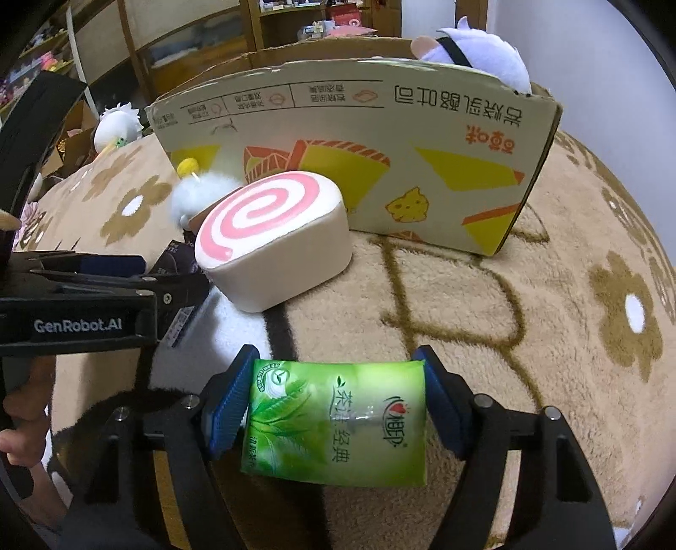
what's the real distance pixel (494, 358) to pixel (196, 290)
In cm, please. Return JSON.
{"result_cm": 17.8}
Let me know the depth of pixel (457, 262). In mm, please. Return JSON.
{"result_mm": 148}
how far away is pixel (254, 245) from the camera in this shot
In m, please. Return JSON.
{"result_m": 0.112}
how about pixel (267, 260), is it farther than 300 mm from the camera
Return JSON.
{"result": false}
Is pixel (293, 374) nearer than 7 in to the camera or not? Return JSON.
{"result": true}
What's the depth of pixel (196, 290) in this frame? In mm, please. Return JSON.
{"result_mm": 143}
